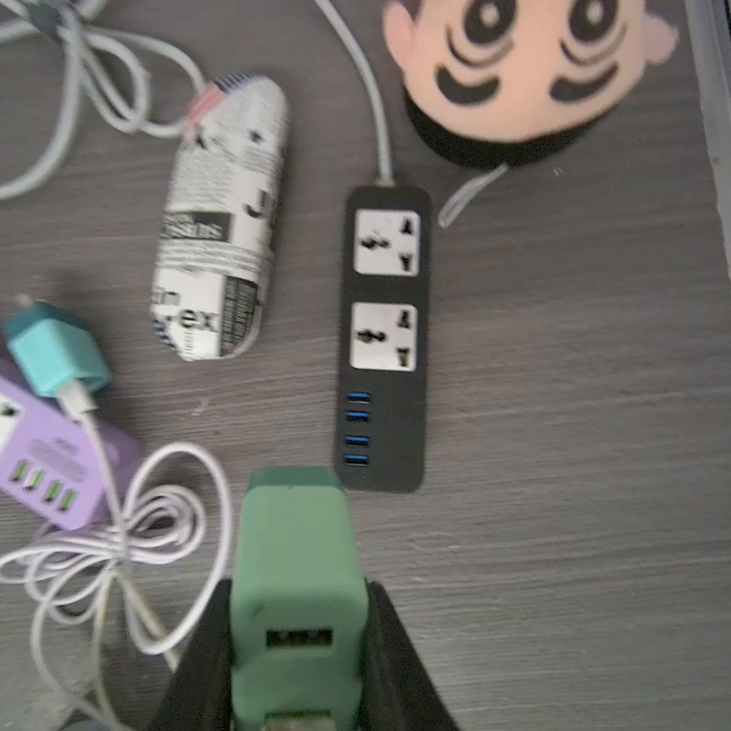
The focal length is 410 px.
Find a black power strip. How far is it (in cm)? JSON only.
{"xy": [381, 337], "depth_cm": 22.5}
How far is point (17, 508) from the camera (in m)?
0.259
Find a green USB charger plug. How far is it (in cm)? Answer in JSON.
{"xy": [295, 558], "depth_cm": 7.5}
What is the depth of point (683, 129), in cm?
25.7
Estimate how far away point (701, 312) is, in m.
0.245
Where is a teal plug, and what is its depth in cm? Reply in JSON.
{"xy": [60, 353], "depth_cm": 22.2}
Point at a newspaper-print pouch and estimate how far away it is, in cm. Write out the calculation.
Pixel: (222, 222)
Endpoints: (201, 360), (238, 74)
Size in the image = √((238 - 201)² + (360 - 74)²) = 288 px
Actual size ≈ 16.2 cm
Distance from the camera = focal length · actual size / size in the image = 410 · 16.2 / 288 = 23.1 cm
